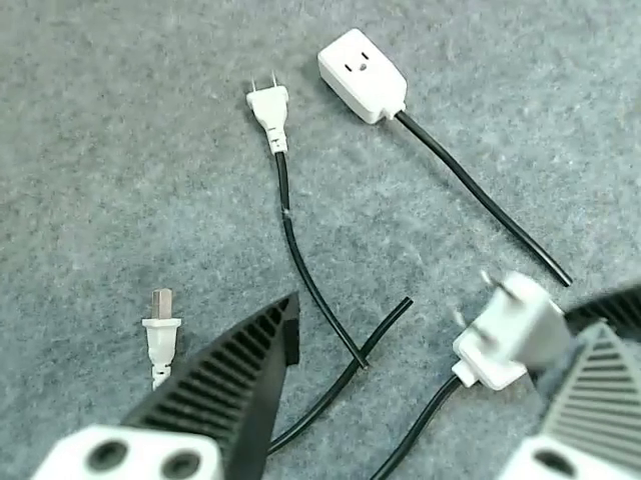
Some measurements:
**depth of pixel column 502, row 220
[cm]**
23.5 centimeters

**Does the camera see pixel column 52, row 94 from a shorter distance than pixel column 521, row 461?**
No

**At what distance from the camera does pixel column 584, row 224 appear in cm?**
23.5 centimeters

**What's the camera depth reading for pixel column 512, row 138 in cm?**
25.1 centimeters

